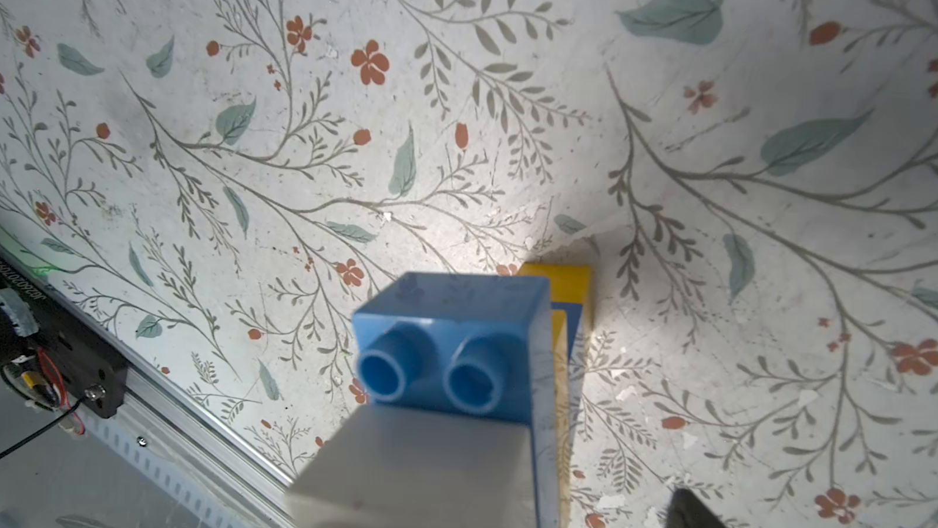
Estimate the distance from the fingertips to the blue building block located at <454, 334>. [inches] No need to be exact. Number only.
2
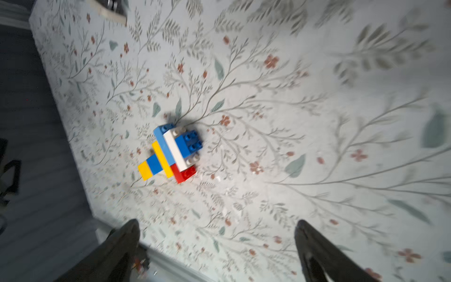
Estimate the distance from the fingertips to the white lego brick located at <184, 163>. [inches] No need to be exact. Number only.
6
